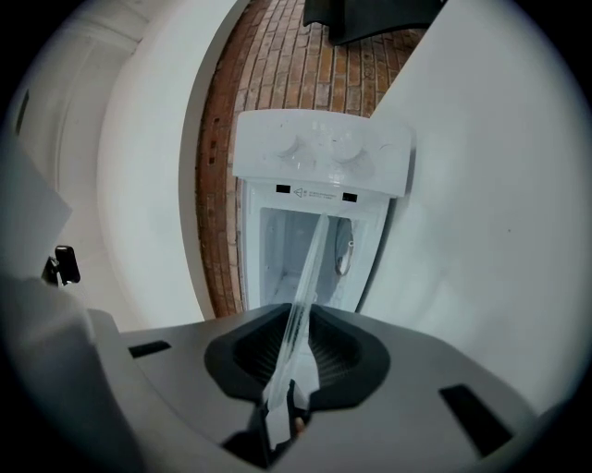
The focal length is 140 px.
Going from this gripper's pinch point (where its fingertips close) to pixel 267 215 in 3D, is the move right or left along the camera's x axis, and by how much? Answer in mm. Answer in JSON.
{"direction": "left", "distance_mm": 49}

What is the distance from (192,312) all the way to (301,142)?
1.012 meters

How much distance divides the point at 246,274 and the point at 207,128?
0.698 meters

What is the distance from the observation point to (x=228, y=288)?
73.1 centimetres

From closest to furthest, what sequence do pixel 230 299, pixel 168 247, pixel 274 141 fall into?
1. pixel 274 141
2. pixel 168 247
3. pixel 230 299

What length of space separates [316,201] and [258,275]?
0.175 meters

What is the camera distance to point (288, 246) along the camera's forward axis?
0.522 metres

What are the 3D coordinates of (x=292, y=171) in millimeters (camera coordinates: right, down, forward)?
(-7, -87, 182)

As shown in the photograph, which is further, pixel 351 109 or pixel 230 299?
pixel 230 299

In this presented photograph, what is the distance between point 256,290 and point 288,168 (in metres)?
0.236

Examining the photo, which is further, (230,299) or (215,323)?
(230,299)

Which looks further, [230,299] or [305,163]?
[230,299]

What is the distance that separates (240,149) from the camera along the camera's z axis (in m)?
0.175

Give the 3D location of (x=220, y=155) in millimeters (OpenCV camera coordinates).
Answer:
(-340, -350, 526)

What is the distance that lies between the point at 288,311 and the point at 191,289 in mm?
781

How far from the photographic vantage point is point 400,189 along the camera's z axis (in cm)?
17.3

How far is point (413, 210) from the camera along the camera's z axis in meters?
0.172

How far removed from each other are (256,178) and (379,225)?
0.717 feet

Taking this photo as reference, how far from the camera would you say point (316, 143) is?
166mm

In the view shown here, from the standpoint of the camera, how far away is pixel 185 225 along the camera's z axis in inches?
20.74

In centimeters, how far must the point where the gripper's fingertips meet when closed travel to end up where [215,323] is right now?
5.8

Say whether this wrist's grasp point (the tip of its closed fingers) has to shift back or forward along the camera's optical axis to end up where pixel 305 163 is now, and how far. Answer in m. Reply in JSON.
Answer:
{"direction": "forward", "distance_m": 0.070}

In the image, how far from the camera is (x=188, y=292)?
61.7 centimetres

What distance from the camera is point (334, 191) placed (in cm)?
21.1

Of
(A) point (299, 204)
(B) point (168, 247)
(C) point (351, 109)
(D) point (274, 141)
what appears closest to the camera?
(D) point (274, 141)

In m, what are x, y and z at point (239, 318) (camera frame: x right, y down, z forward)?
(-0.035, 0.050, 0.073)

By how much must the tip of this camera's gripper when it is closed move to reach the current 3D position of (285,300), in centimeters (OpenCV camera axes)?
(-3.2, 15.8, 31.7)
